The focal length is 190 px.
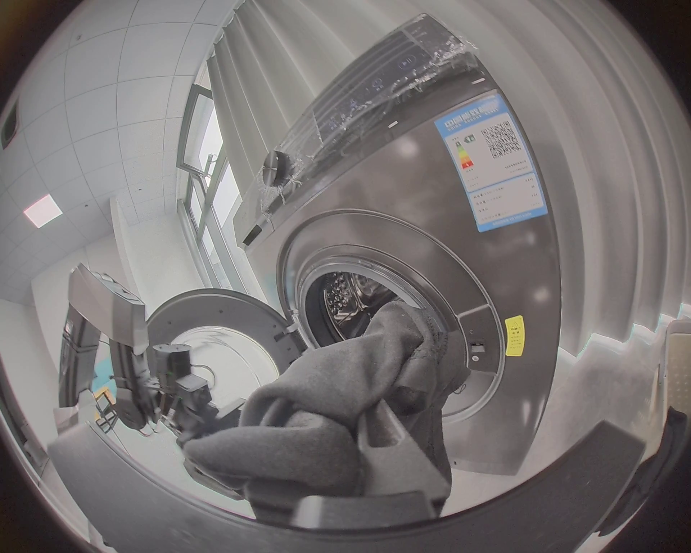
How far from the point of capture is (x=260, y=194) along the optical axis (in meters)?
0.323

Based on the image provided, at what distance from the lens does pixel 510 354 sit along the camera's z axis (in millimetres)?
162

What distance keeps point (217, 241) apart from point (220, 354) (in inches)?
102.92

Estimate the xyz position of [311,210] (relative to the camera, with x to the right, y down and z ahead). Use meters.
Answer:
(-0.051, -0.098, 0.265)

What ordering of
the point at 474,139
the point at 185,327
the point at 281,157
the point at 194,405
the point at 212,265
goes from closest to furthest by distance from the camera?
the point at 474,139 < the point at 194,405 < the point at 281,157 < the point at 185,327 < the point at 212,265

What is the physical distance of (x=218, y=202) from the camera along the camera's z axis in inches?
82.22

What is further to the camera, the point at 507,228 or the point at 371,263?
the point at 371,263

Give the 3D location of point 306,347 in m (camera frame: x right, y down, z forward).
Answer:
(-0.103, 0.185, 0.463)

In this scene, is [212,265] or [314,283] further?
[212,265]

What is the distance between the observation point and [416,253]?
20.3cm

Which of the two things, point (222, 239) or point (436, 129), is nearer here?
point (436, 129)

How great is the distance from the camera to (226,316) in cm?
37.2

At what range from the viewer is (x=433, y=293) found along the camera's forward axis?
0.696 ft

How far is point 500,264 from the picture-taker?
0.476 ft

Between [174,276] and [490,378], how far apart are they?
416.5 cm

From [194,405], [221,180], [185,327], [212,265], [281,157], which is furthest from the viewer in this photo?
[212,265]

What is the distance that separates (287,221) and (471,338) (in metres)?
0.327

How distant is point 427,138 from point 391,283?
0.168 meters

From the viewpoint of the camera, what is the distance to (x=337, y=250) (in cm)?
28.0

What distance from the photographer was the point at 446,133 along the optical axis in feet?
0.421

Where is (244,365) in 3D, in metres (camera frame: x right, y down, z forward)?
(-0.236, 0.208, 0.378)

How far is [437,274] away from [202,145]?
3.219 meters

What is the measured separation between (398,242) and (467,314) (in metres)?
0.117
